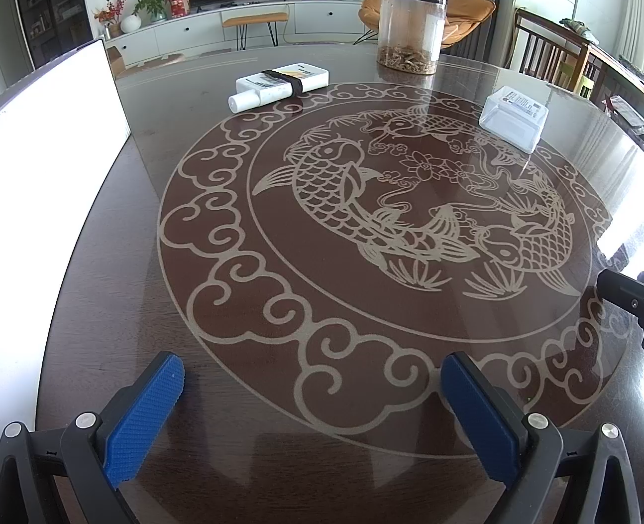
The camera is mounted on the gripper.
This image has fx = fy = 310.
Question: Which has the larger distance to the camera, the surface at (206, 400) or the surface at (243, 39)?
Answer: surface at (243, 39)

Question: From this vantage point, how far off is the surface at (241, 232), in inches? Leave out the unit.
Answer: 6.1

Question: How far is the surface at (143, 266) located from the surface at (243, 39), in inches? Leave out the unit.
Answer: 106.2

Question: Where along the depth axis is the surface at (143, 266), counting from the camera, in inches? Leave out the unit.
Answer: 5.6

